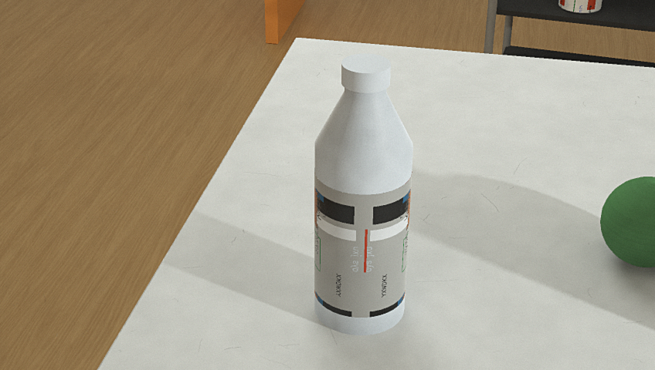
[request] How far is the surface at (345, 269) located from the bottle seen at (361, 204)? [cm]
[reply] From the surface at (345, 269) to the bottle seen at (361, 204) it is 5.1 centimeters.
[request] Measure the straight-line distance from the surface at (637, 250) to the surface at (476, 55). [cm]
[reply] A string stretched from the surface at (637, 250) to the surface at (476, 55) would measure 42.1 centimeters.
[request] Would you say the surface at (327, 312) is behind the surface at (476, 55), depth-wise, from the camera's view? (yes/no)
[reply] No
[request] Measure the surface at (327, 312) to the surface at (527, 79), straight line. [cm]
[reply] A straight line from the surface at (327, 312) to the surface at (527, 79) would be 45.5 centimeters long.
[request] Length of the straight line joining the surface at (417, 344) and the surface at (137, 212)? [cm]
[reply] The estimated distance from the surface at (137, 212) to the surface at (417, 344) is 169.0 centimeters.
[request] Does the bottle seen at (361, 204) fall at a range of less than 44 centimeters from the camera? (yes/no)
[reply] No
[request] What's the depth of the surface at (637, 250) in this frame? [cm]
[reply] Along the camera's viewing axis, the surface at (637, 250) is 73.9 centimeters out.
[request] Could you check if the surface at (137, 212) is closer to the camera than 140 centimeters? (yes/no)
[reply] No
